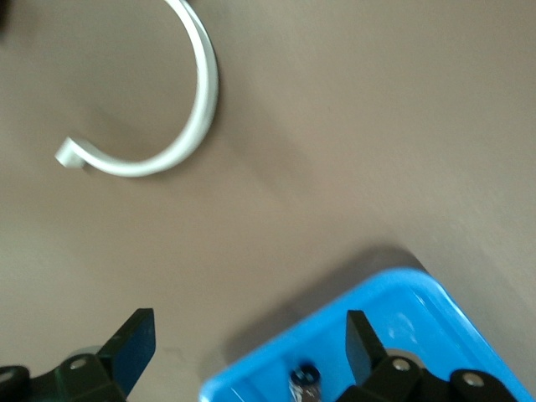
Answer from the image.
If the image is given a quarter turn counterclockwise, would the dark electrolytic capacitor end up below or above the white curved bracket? above
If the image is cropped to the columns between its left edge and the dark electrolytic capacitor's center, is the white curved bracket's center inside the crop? yes
